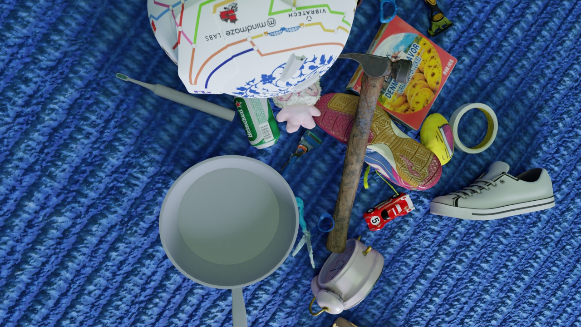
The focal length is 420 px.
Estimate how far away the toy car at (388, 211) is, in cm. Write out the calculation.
Opposite edges: (367, 223), (410, 198)
Actual span across the line of sight ≈ 9.2 cm
Apparent span = √((410 − 367)² + (223 − 198)²) = 50 px
Distance from the camera = focal length × actual span / apparent span = 420 × 9.2 / 50 = 77.3 cm
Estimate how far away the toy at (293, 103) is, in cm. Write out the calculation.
Opposite edges: (318, 77), (288, 132)
Actual span across the line of sight ≈ 10.2 cm
Apparent span = √((318 − 288)² + (132 − 77)²) = 63 px
Distance from the camera = focal length × actual span / apparent span = 420 × 10.2 / 63 = 68.0 cm
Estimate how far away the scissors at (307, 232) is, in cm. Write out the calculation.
Opposite edges: (332, 217), (311, 264)
Actual span across the line of sight ≈ 8.8 cm
Apparent span = √((332 − 311)² + (264 − 217)²) = 51 px
Distance from the camera = focal length × actual span / apparent span = 420 × 8.8 / 51 = 72.5 cm
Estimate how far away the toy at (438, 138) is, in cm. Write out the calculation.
Opposite edges: (441, 114), (441, 165)
Actual span across the line of sight ≈ 9.0 cm
Apparent span = 165 − 114 = 51 px
Distance from the camera = focal length × actual span / apparent span = 420 × 9.0 / 51 = 74.1 cm
